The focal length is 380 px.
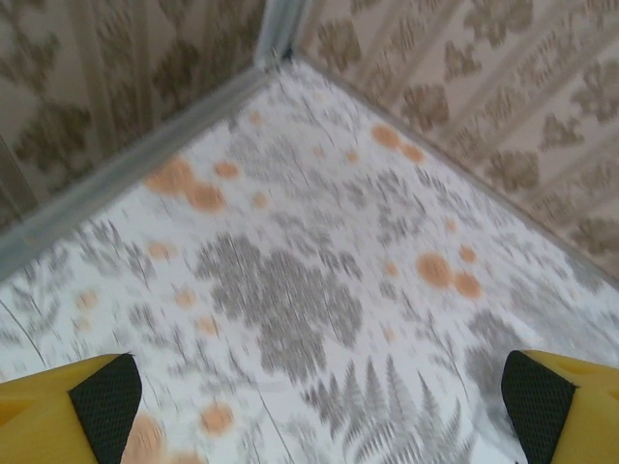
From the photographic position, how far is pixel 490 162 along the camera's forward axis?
1.626 ft

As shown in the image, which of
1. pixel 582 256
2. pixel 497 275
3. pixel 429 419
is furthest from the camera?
pixel 582 256

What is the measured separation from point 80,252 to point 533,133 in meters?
0.488

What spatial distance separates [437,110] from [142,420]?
18.19 inches

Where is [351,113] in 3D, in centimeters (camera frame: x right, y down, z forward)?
(4.9, -15.0, 47.5)

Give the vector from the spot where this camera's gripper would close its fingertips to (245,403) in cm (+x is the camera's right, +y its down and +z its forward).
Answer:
(-5.2, 9.2, 18.4)

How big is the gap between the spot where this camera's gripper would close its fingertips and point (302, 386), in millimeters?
221

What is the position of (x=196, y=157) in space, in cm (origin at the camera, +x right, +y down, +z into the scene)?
(-11.4, -7.4, 37.0)

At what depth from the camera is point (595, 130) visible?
408mm

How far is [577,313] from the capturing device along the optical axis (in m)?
0.432

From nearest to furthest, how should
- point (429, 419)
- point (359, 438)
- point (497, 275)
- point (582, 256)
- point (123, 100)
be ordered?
point (359, 438), point (429, 419), point (123, 100), point (497, 275), point (582, 256)

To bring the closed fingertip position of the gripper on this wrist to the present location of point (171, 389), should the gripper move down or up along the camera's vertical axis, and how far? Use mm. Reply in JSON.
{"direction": "down", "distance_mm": 78}

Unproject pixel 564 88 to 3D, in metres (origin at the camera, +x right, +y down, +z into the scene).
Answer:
(0.269, -0.154, 0.399)

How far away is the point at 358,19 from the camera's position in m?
0.463

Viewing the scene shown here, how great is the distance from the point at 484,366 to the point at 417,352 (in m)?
0.073

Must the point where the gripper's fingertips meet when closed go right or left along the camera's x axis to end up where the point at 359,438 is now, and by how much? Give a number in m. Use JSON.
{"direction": "right", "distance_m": 0.034}

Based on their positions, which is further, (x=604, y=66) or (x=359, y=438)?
(x=604, y=66)

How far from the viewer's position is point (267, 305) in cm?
32.0

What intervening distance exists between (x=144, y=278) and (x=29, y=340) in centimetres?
8.3

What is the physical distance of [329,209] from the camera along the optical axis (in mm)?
390

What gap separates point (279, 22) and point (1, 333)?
0.436 metres

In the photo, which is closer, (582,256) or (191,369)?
(191,369)

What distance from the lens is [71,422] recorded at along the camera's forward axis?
71 mm

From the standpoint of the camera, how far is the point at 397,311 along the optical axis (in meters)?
0.356

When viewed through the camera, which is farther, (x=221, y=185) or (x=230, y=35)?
(x=230, y=35)

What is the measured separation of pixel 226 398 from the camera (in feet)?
0.904

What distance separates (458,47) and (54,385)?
0.479m
